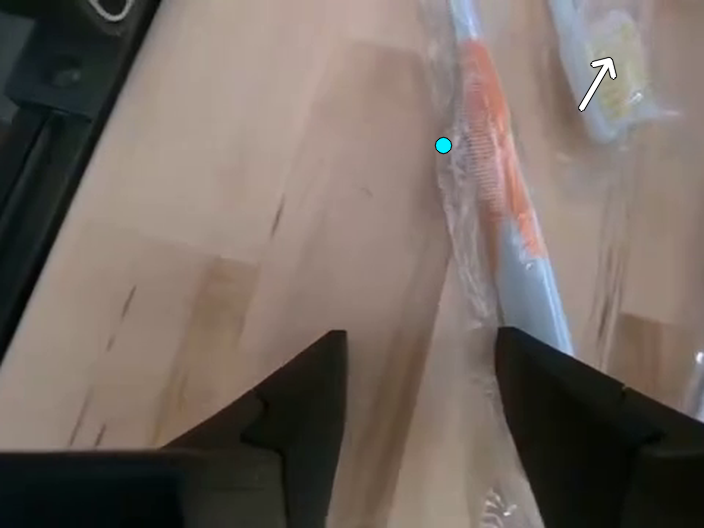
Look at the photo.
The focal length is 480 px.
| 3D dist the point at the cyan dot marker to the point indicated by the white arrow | 2 in |
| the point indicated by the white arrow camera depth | 5 in |
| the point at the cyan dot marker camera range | 5 in |
